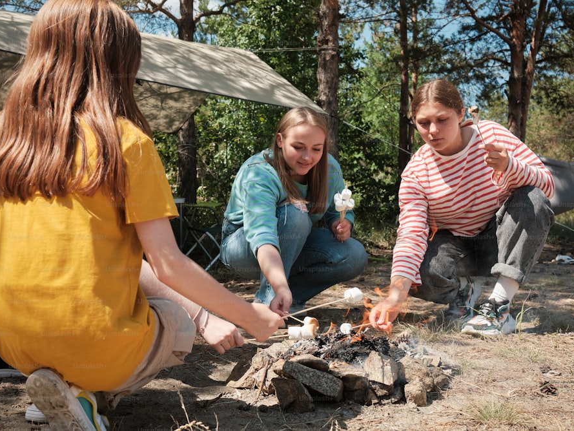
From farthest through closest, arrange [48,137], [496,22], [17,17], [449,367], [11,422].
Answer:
[496,22] > [17,17] > [449,367] > [11,422] > [48,137]

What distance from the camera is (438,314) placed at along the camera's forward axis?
3.35m

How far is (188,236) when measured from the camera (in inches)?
241

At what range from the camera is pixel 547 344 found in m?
2.66

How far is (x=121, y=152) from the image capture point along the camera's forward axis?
142cm

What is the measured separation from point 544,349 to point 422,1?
6.11 meters

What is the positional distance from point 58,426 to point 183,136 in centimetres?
608

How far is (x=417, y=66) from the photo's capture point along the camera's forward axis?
8.49 m

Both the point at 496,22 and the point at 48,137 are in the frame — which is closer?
the point at 48,137

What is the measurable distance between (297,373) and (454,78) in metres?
7.14

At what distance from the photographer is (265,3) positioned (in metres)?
9.12

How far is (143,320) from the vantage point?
154 cm

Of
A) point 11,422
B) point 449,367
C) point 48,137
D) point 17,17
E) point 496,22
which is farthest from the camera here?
point 496,22

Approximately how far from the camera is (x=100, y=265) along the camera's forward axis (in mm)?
1431

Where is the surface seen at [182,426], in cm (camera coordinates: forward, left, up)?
(175, 33, -67)

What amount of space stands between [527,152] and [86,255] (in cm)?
235

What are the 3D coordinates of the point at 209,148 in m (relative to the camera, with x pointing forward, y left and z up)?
(10.23, 1.45, 1.26)

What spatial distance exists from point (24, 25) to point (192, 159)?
328 cm

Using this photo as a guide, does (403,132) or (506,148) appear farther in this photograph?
(403,132)

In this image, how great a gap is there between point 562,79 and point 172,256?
1180 cm

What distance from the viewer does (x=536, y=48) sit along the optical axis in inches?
279

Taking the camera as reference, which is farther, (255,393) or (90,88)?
(255,393)

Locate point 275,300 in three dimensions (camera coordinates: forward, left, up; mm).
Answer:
(2125, 45, -331)
